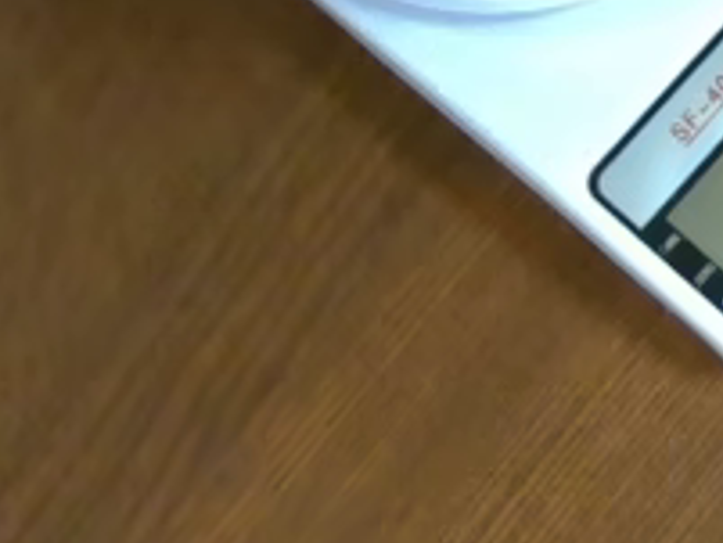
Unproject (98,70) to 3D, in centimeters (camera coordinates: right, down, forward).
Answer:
(-6.5, -5.1, 32.6)

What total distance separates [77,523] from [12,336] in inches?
1.98

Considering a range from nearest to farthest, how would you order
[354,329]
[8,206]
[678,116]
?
[678,116] → [354,329] → [8,206]

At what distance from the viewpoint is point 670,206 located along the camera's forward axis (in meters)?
0.26

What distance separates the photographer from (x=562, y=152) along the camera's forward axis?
0.880ft

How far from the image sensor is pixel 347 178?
304mm

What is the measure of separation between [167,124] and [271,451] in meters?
0.09

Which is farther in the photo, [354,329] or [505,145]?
[354,329]

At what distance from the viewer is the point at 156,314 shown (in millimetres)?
308

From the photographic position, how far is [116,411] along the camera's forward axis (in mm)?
305

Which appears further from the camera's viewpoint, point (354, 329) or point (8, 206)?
point (8, 206)

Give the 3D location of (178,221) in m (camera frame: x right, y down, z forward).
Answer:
(-0.044, -0.012, 0.312)

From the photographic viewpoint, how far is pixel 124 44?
0.33m

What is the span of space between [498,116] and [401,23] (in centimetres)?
3.2

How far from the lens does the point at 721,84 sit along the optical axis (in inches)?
10.38

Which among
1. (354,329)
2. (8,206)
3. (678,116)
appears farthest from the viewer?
(8,206)

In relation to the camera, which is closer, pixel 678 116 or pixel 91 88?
pixel 678 116

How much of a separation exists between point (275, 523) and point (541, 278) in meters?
0.09

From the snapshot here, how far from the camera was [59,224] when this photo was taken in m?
0.32

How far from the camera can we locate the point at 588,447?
0.28m

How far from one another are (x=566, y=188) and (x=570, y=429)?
0.06 m

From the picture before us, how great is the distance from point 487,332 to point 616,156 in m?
0.05

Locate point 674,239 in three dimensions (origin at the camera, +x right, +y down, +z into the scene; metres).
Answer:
(0.072, -0.008, 0.261)
